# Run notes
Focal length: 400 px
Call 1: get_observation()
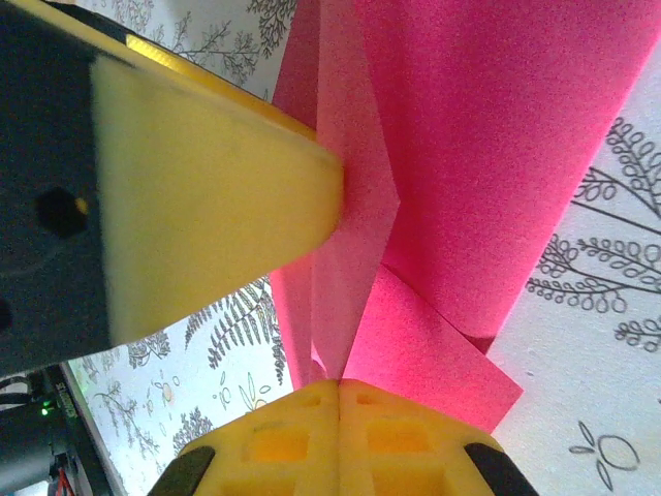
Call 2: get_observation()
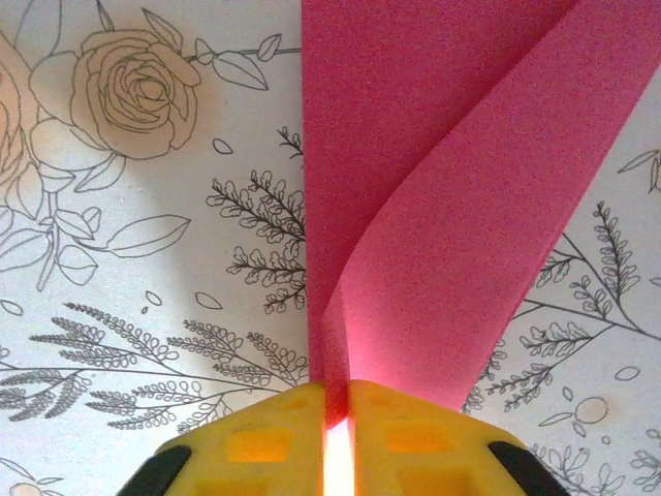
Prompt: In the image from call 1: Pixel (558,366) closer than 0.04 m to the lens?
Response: no

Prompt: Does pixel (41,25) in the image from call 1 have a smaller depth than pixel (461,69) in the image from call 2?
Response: yes

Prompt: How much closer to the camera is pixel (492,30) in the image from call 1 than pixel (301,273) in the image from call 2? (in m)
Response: 0.020 m

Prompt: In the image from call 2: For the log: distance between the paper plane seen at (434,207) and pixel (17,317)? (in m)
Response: 0.104 m

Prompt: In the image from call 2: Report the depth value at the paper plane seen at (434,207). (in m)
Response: 0.092 m

